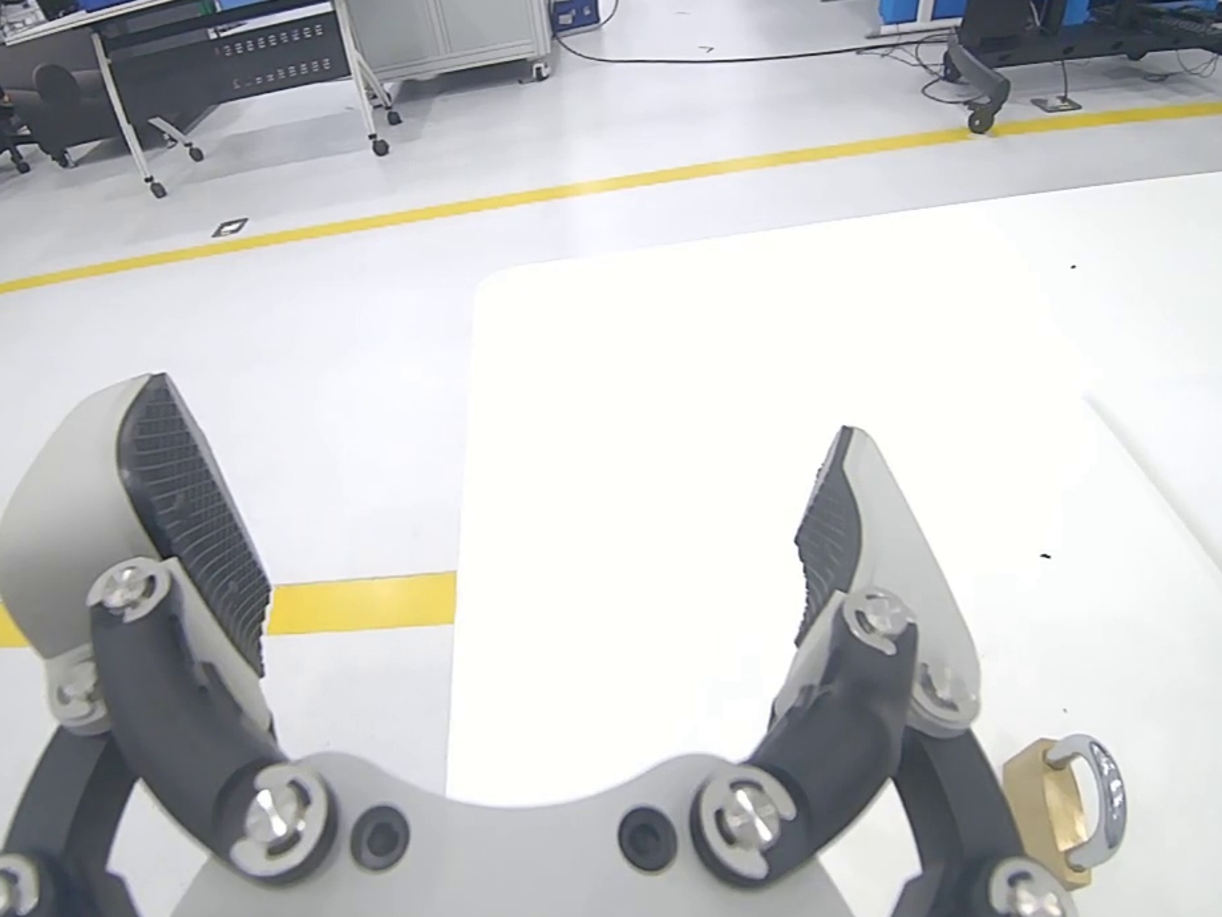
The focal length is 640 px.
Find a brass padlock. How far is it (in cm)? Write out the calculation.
Position in the image: (1043, 792)
Edge pixels: (1047, 740), (1093, 867)
Size in the image = sqrt((1093 - 1047)^2 + (867 - 740)^2) = 135 px
True size ≈ 3.9 cm
Distance from the camera = focal length * true size / size in the image = 640 * 3.9 / 135 = 18.5 cm
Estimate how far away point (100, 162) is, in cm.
357.1
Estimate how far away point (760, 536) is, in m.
0.315
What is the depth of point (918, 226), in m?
0.470
